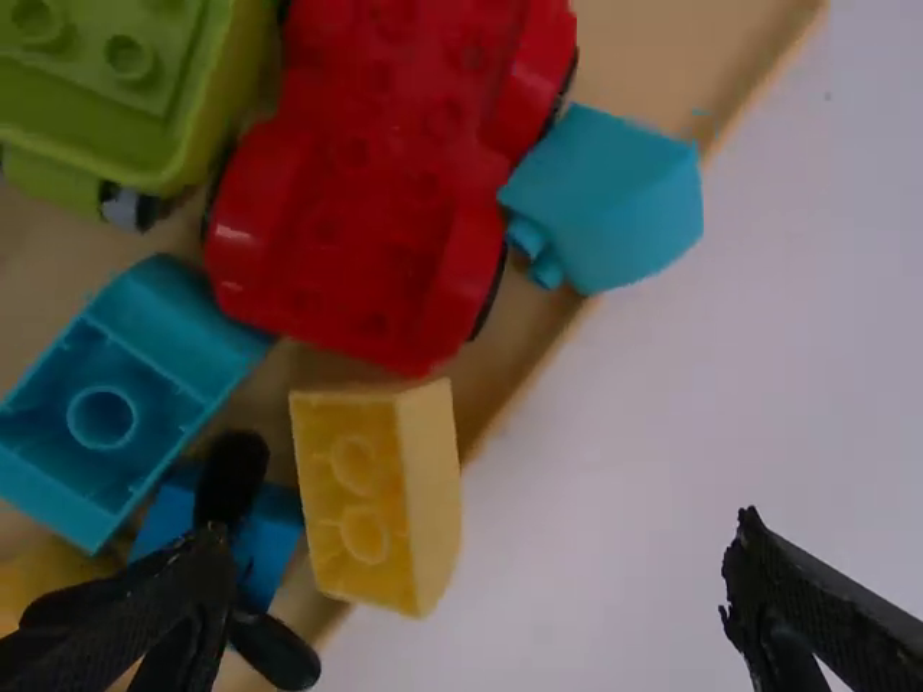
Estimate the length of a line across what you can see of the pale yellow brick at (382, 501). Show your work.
Real span: about 3.6 cm
Endpoints: (303, 508), (461, 495)
Apparent span = sqrt((461 - 303)^2 + (508 - 495)^2) = 159 px
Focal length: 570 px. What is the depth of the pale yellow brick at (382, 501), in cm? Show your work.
Distance = focal length * real span / apparent span = 570 * 3.6 / 159 = 12.9 cm
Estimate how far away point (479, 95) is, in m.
0.12
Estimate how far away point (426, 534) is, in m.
0.12
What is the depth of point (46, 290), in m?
0.13
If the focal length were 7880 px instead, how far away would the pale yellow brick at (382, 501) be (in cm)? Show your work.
Distance = focal length * real span / apparent span = 7880 * 3.6 / 159 = 178.4 cm
